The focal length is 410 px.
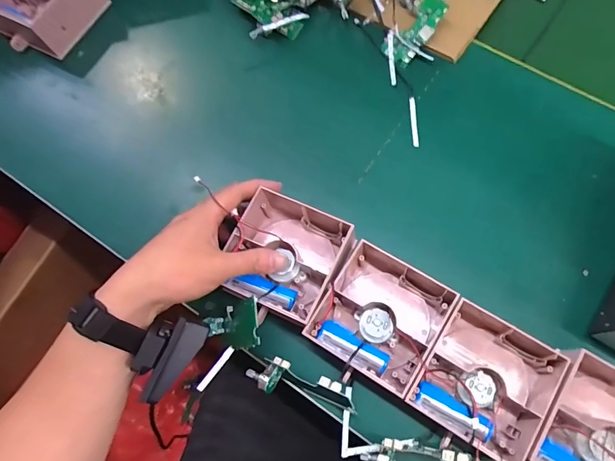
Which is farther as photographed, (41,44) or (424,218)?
(41,44)

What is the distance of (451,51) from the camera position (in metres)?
0.47

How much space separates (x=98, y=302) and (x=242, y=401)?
26.0cm

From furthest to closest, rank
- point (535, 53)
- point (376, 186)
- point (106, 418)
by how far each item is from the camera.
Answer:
point (535, 53)
point (376, 186)
point (106, 418)

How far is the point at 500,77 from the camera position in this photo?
460 mm

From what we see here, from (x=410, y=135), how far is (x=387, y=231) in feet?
0.36

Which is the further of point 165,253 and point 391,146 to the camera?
point 391,146

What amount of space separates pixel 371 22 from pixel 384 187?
0.21m

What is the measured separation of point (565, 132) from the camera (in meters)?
0.44

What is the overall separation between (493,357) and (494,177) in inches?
8.13

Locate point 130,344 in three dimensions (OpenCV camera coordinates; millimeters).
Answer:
(-135, 89, 331)

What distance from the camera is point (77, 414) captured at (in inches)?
13.33

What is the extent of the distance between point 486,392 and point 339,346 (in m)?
0.13

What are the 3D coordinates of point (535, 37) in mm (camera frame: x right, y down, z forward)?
(290, -246, 498)

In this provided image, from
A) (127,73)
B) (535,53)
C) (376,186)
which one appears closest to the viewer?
(376,186)

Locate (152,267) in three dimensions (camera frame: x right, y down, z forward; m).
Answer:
(-0.123, 0.031, 0.347)

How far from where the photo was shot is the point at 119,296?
1.109ft

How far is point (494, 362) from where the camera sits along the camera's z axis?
1.171ft

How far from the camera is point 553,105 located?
444mm

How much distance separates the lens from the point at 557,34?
501 mm

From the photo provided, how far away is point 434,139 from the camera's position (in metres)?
0.45

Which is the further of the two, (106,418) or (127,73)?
(127,73)

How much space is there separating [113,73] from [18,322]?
2.058 feet
